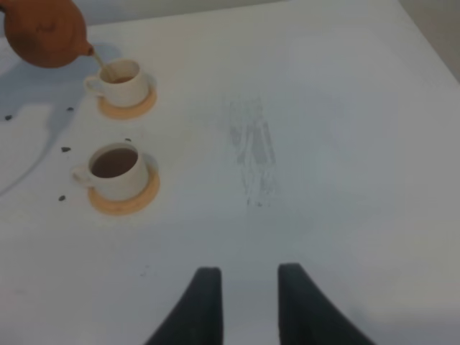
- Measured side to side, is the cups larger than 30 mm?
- Yes
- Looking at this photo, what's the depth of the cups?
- ~423 mm
